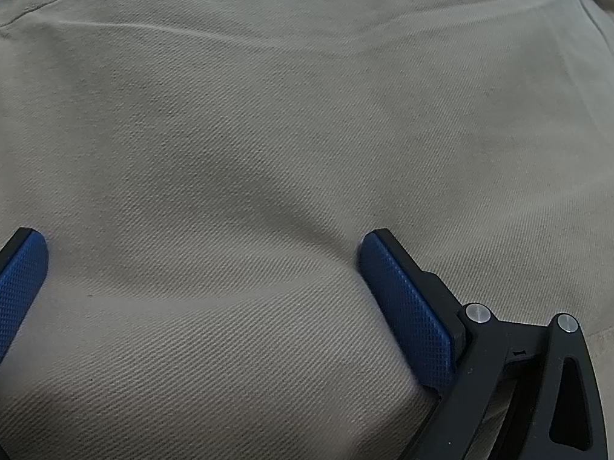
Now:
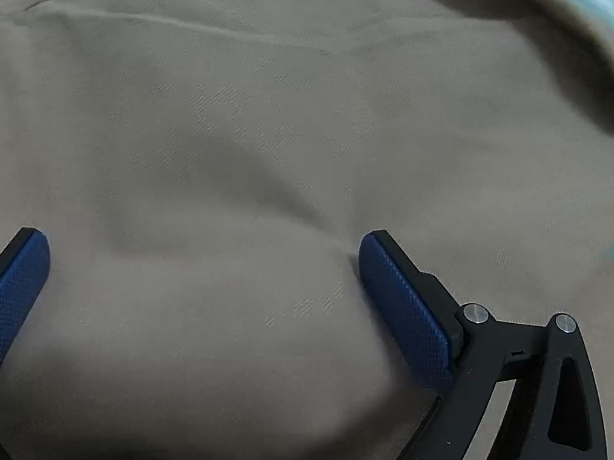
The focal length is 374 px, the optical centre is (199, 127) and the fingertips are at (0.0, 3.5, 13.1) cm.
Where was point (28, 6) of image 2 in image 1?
[13, 18]
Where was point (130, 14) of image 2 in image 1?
[120, 23]
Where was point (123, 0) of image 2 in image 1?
[113, 7]
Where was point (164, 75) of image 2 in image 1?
[158, 83]
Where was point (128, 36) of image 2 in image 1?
[118, 46]
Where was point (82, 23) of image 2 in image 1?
[70, 34]
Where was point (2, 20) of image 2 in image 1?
out of view
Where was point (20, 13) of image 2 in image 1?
[6, 25]
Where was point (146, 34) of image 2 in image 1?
[138, 43]
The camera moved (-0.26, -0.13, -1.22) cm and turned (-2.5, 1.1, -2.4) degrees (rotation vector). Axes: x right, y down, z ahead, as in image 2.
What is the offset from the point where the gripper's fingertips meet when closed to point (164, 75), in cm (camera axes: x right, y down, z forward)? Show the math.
Match in image 1: (158, 83)
Lens distortion: small
Corrected for the turn = (158, 83) rotated by (2.5, -1.1, 2.4) degrees = (153, 64)
Shift in x = 153 - 164 = -11 px
Pixels from centre = 153 - 199 = -46 px
Depth = (focal length * move right - pixels from centre * move ahead) / shift = (374 * (-0.26) - (-46) * (-1.22)) / (-11) = (-97.24 - 56.12) / (-11) = -153.36 / (-11) = 13.9 cm
Right of the camera = (x - centre x) * depth / focal length = (164 - 199) * 13.9 / 374 = -1.3 cm
Down from the camera = (y - centre y) * depth / focal length = (75 - 127) * 13.9 / 374 = -1.9 cm
Offset = (right, down, depth) - fingertips = (-1.3, -1.9, 13.9) - (0.0, 3.5, 13.1) = (-1.3, -5.4, 0.8) cm
Would the fingertips close on that exact spot? no
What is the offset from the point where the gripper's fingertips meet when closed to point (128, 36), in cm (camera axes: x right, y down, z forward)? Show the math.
Match in image 1: (118, 46)
Lens distortion: too large to triangulate
Depth ≈ 14.7 cm
Right of the camera ≈ -2.9 cm
Down from the camera ≈ -3.7 cm
Offset = (right, down, depth) - fingertips = (-2.9, -3.7, 14.7) - (0.0, 3.5, 13.1) = (-2.9, -7.2, 1.6) cm
Would the fingertips close on that exact spot? no
